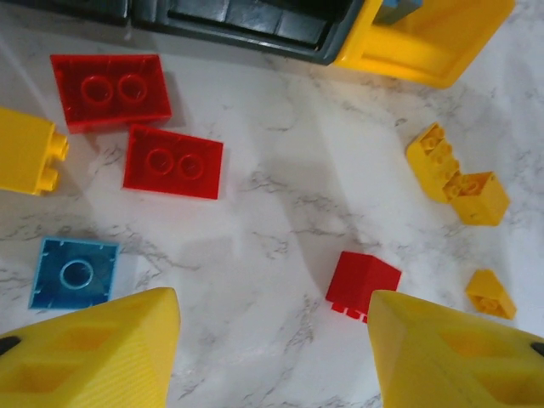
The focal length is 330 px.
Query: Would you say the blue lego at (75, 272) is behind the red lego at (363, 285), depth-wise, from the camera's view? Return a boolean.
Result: false
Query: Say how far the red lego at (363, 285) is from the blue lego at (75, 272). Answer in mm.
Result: The distance is about 165 millimetres.
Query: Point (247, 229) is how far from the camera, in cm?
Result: The camera is 21.3 centimetres from point (247, 229).
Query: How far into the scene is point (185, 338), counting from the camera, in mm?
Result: That's 193 millimetres.
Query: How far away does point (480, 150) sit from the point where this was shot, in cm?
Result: Roughly 33.7 centimetres from the viewpoint.
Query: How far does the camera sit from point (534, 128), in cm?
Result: Around 39.1 centimetres.
